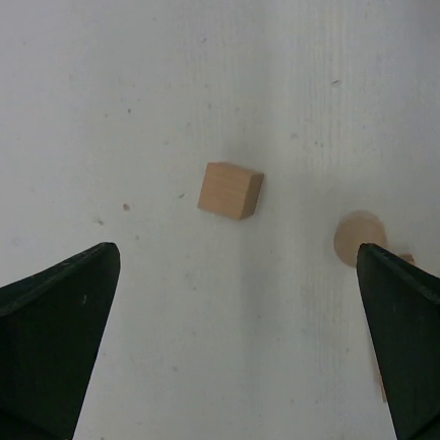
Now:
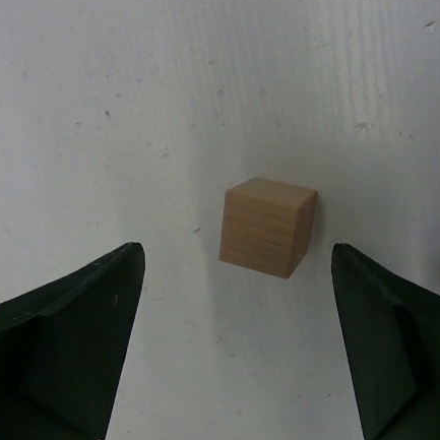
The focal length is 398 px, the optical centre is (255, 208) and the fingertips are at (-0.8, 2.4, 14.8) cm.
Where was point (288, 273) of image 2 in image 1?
[240, 217]
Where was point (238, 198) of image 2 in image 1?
[215, 167]
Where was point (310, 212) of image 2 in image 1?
[258, 185]
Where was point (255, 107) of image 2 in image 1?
[231, 117]
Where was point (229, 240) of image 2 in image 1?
[205, 193]
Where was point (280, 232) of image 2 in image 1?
[238, 190]
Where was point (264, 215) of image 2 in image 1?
[230, 179]
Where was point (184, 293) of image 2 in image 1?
[166, 239]
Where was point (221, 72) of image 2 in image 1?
[211, 93]
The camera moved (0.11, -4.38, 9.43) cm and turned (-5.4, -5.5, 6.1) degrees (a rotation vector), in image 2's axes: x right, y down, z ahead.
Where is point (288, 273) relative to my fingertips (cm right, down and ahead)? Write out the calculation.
Match in image 1: (240, 217)
Lens distortion: small
With the camera's turn undone = (240, 217) rotated by (5.4, 5.5, -6.1) degrees = (277, 179)
Shift in y = 179 - 273 = -94 px
Pixels from centre = 179 - 208 = -29 px
Depth = (focal length × move down - pixels from centre × move ahead) / shift = (398 × (-4.38) - (-29) × 9.43) / (-94) = (-1743.24 - (-273.47)) / (-94) = -1469.77 / (-94) = 15.6 cm
Right of the camera = (x - centre x) × depth / focal length = (288 - 255) × 15.6 / 398 = 1.3 cm
Down from the camera = (y - centre y) × depth / focal length = (273 - 208) × 15.6 / 398 = 2.5 cm
From the fingertips = (right, down, depth) - fingertips = (1.3, 2.5, 15.6) - (-0.8, 2.4, 14.8) = (2.1, 0.1, 0.8) cm
Is that point where the fingertips would close? maybe
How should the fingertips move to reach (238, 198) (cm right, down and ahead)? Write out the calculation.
Match in image 1: (215, 167)
Lens distortion: small
With the camera's turn undone = (215, 167) rotated by (5.4, 5.5, -6.1) degrees = (247, 131)
Shift in y = 131 - 198 = -67 px
Pixels from centre = 131 - 208 = -77 px
Depth = (focal length × move down - pixels from centre × move ahead) / shift = (398 × (-4.38) - (-77) × 9.43) / (-67) = (-1743.24 - (-726.11)) / (-67) = -1017.13 / (-67) = 15.2 cm
Right of the camera = (x - centre x) × depth / focal length = (238 - 255) × 15.2 / 398 = -0.6 cm
Down from the camera = (y - centre y) × depth / focal length = (198 - 208) × 15.2 / 398 = -0.4 cm
From the fingertips = (right, down, depth) - fingertips = (-0.6, -0.4, 15.2) - (-0.8, 2.4, 14.8) = (0.2, -2.8, 0.4) cm
Is that point where the fingertips would close? no
